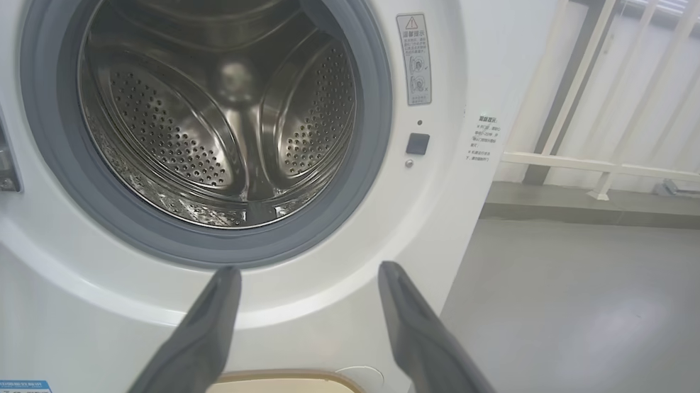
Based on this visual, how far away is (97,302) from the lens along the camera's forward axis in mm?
322

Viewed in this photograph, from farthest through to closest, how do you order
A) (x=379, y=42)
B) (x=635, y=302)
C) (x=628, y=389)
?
(x=635, y=302) → (x=628, y=389) → (x=379, y=42)

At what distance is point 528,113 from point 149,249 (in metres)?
1.327

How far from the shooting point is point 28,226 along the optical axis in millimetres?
284

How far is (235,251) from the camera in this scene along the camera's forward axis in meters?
0.361

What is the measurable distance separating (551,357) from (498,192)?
75.7 cm

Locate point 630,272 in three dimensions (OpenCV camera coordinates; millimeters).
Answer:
(840, 229, 1085)

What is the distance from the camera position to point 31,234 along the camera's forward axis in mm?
287

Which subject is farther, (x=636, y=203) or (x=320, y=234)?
(x=636, y=203)

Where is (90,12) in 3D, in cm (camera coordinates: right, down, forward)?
(-19.1, -13.7, 23.9)

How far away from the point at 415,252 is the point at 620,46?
50.72 inches

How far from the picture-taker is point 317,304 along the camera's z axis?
0.400 meters

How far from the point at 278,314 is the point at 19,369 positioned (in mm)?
295

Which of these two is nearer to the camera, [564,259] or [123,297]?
[123,297]

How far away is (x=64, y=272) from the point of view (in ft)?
1.008

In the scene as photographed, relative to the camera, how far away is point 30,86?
0.240 metres

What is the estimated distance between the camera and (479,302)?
2.789 feet

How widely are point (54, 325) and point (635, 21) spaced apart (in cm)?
164.6

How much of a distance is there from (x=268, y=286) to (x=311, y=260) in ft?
0.193

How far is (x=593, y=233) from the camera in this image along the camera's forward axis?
130.8 cm

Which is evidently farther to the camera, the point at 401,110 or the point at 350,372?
the point at 350,372

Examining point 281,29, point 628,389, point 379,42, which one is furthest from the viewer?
point 628,389

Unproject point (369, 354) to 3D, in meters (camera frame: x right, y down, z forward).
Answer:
(0.026, 0.211, 0.458)
